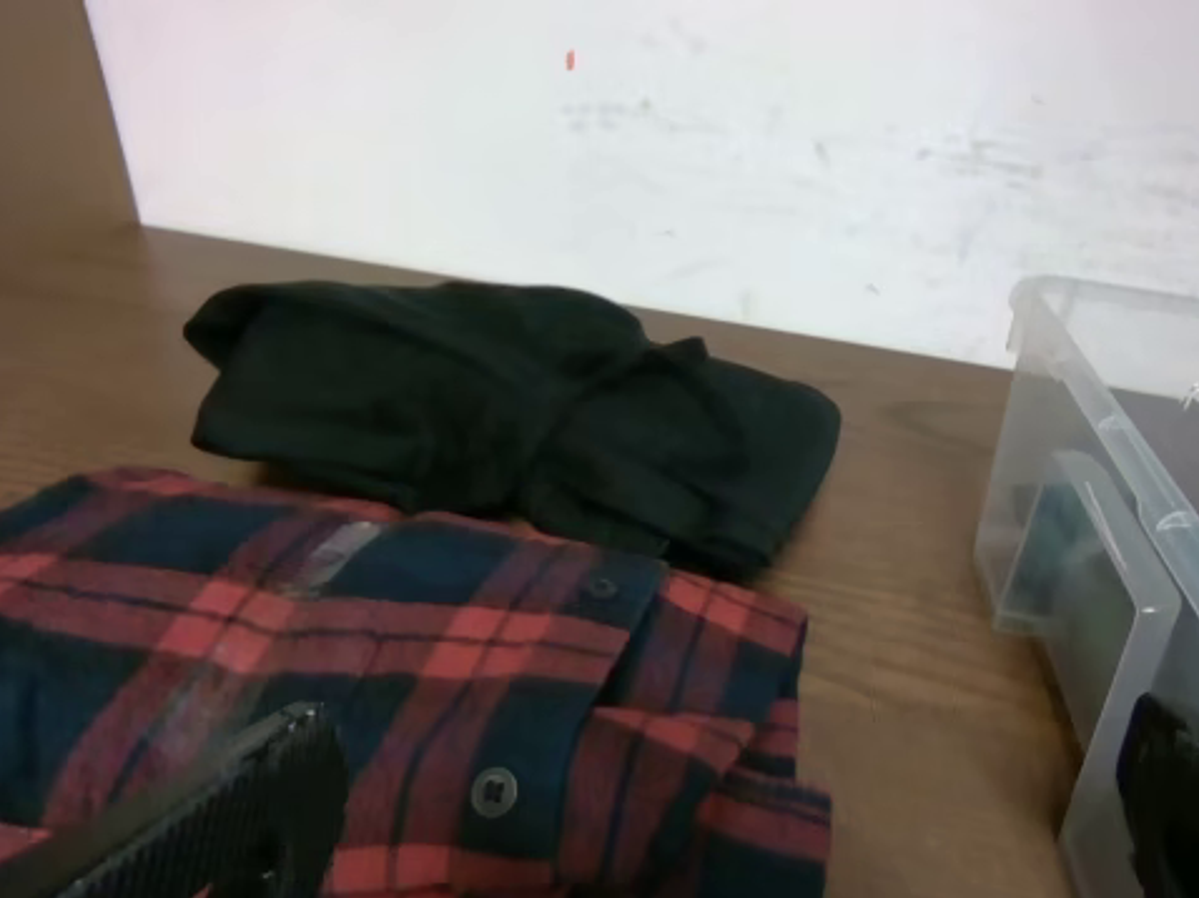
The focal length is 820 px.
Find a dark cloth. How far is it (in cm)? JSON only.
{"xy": [462, 397], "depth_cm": 35.1}
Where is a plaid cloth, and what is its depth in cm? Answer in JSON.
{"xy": [161, 603], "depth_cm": 23.7}
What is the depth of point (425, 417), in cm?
34.9
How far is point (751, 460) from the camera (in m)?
0.369
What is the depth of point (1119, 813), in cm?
24.4
